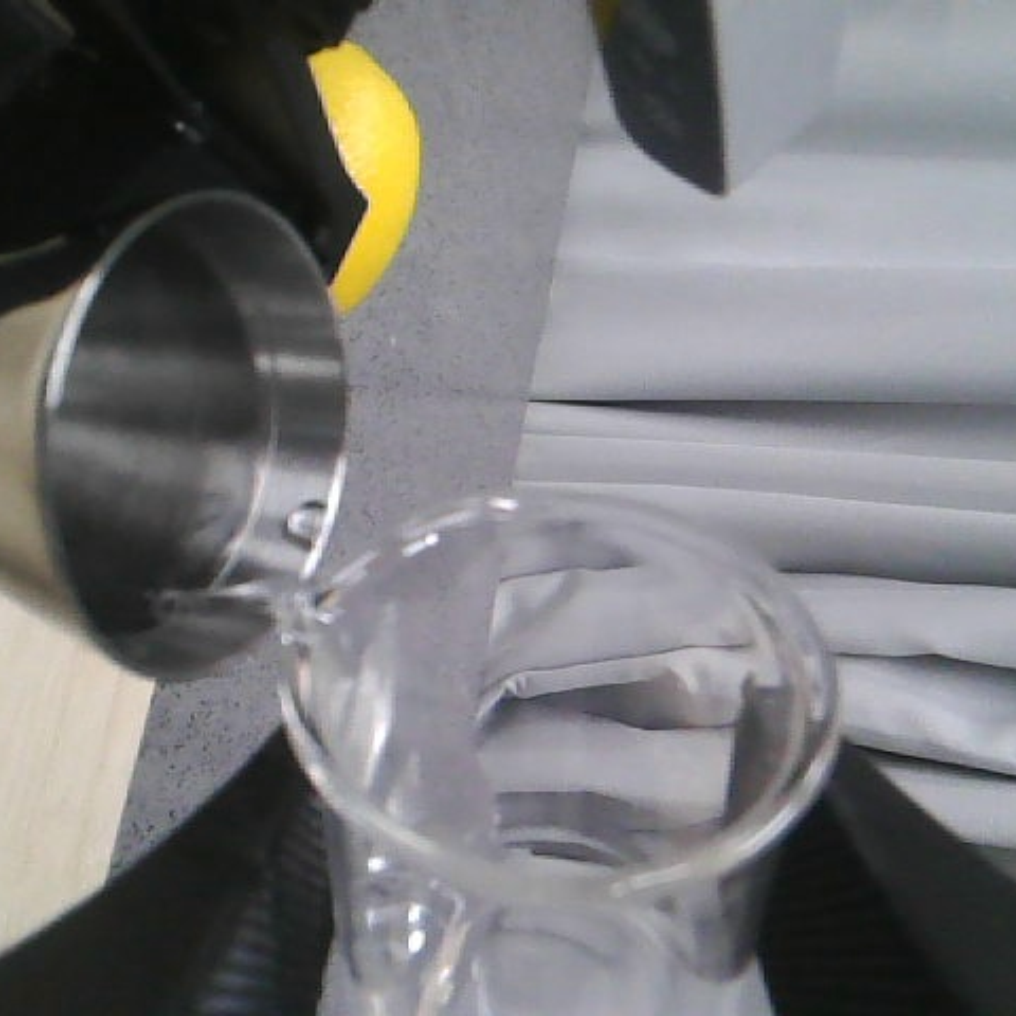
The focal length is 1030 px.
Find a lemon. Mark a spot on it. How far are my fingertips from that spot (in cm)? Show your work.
Where the fingertips would meet: at (566, 766), depth ≈ 11.7 cm
Lemon: at (371, 117), depth ≈ 27.2 cm
Ahead = object depth - fingertip depth = 27.2 - 11.7 = 15.5 cm
Right of the fingertips ≈ -5.0 cm
Down from the fingertips ≈ -12.8 cm
Distance = √(ahead² + right² + down²) = √(15.5² + (-5.0)² + (-12.8)²) = 20.7 cm
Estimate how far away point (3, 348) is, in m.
0.08
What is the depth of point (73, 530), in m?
0.11
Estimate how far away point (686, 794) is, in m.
0.12
